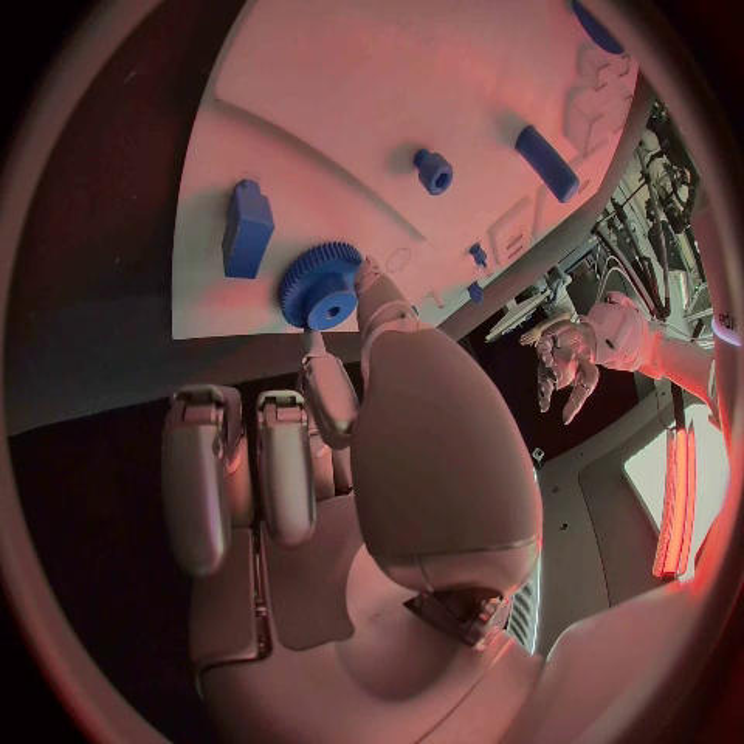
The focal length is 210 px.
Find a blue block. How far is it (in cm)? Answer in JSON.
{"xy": [247, 228], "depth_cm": 5.4}
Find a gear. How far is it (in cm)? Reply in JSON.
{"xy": [321, 285], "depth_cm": 11.5}
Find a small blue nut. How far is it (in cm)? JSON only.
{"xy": [433, 169], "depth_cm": 6.5}
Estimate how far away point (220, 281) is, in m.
0.091
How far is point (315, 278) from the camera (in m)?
0.112
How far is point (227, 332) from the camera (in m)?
0.125
